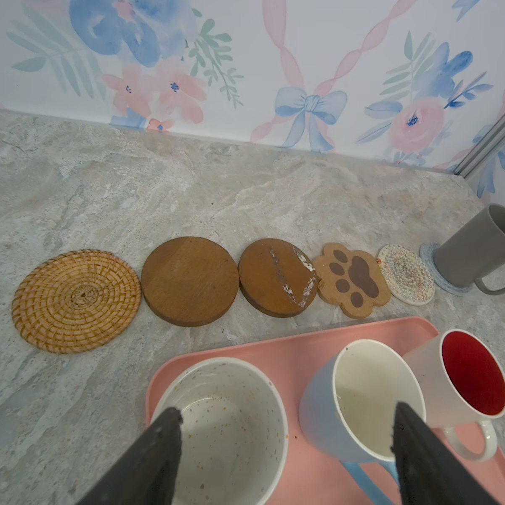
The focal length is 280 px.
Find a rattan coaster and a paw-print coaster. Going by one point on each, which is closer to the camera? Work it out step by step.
Rattan coaster: at (77, 300), depth ≈ 27.7 cm
Paw-print coaster: at (352, 286), depth ≈ 39.8 cm
Comparison: 27.7 < 39.8
Closer: rattan coaster
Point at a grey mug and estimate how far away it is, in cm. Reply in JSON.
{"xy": [495, 237], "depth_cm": 41.0}
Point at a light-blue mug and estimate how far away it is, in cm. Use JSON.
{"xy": [366, 379], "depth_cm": 27.1}
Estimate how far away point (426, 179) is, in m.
0.657
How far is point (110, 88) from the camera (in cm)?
41.5
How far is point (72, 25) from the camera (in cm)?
35.4
